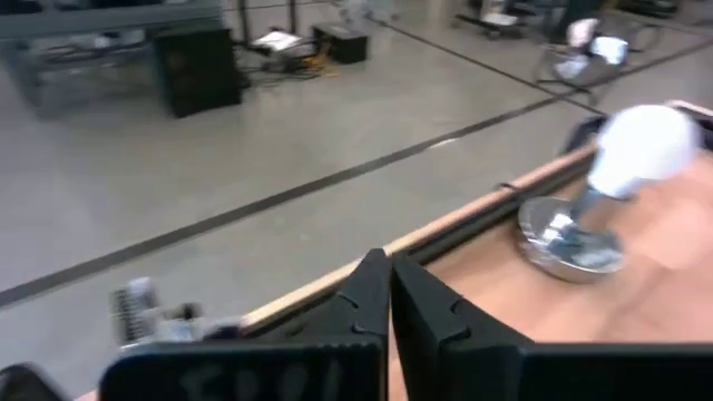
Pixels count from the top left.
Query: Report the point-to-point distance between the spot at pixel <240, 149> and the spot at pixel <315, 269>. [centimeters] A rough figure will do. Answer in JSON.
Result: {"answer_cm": 93}
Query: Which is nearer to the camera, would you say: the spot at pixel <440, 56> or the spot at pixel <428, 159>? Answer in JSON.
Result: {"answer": "spot at pixel <428, 159>"}
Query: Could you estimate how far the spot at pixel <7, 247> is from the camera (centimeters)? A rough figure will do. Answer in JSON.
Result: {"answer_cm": 137}
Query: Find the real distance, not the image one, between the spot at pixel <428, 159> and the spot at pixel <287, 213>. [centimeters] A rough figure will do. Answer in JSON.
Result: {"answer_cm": 84}
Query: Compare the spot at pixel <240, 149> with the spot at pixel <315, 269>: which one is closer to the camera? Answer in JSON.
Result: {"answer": "spot at pixel <315, 269>"}
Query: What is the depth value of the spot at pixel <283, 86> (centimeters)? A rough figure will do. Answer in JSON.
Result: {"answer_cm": 260}
